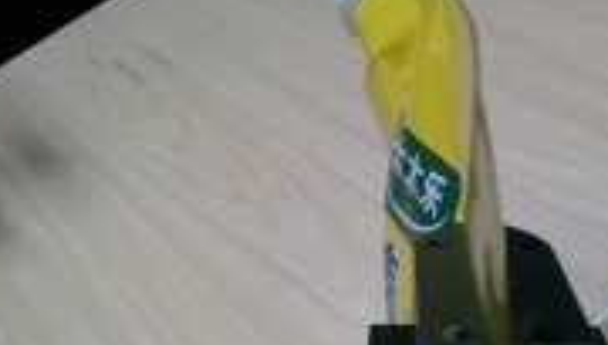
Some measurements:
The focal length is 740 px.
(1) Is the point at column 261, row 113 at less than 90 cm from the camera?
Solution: yes
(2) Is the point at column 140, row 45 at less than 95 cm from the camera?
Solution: yes
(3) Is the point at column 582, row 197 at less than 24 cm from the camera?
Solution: no
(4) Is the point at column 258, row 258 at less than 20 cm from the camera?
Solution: no
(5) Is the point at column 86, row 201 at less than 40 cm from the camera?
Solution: no
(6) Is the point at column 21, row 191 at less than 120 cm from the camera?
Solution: yes
